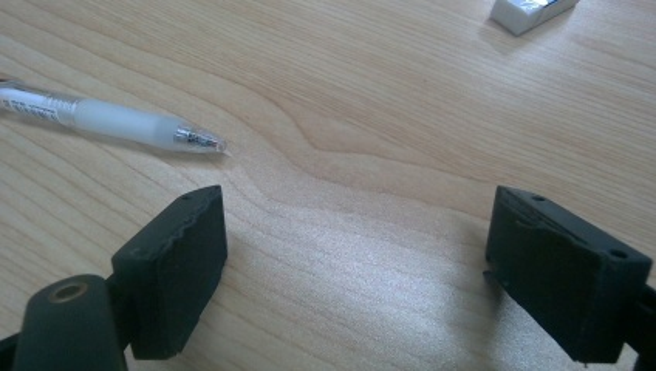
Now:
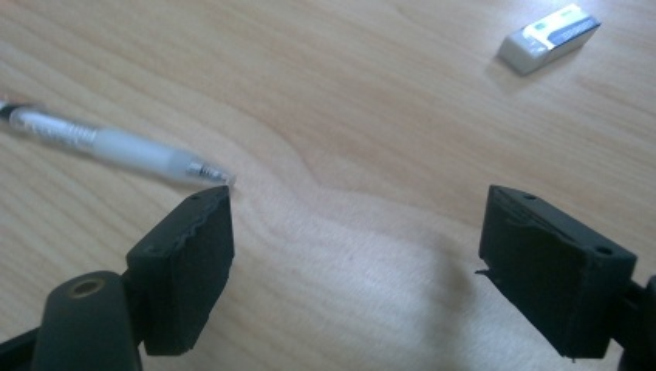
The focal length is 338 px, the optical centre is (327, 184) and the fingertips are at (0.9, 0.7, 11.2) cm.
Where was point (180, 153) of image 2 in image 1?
[166, 120]
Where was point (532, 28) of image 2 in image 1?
out of view
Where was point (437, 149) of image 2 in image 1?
[434, 108]
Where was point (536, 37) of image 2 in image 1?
out of view
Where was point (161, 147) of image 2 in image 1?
[146, 117]
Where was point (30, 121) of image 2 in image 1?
[5, 96]
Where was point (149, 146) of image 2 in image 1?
[133, 116]
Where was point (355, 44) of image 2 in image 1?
[344, 13]
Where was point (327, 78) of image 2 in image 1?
[317, 46]
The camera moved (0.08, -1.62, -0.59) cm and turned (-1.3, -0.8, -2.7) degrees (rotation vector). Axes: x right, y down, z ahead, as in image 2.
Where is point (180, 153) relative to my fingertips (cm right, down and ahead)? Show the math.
Match in image 1: (166, 120)
Lens distortion: small
With the camera's turn undone = (166, 120) rotated by (1.3, 0.8, 2.7) degrees = (174, 105)
Parallax in y = 105 − 153 = -48 px
Pixels from centre = 105 − 184 = -79 px
Depth = (focal length × move down − pixels from centre × move ahead) / parallax = (338 × (-1.62) − (-79) × (-0.59)) / (-48) = (-547.56 − 46.61) / (-48) = -594.17 / (-48) = 12.4 cm
Right of the camera = (x − centre x) × depth / focal length = (180 − 327) × 12.4 / 338 = -5.4 cm
Down from the camera = (y − centre y) × depth / focal length = (153 − 184) × 12.4 / 338 = -1.1 cm
Offset = (right, down, depth) − fingertips = (-5.4, -1.1, 12.4) − (0.9, 0.7, 11.2) = (-6.3, -1.8, 1.2) cm
Between the fingers? no
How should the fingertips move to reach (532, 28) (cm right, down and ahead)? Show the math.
Match in image 1: out of view, so can't triangulate
Estimated depth ≈ 15.1 cm
Right of the camera ≈ 9.3 cm
Down from the camera ≈ -7.1 cm
Offset = (right, down, depth) − fingertips = (9.3, -7.1, 15.1) − (0.9, 0.7, 11.2) = (8.4, -7.8, 3.9) cm
Between the fingers? no
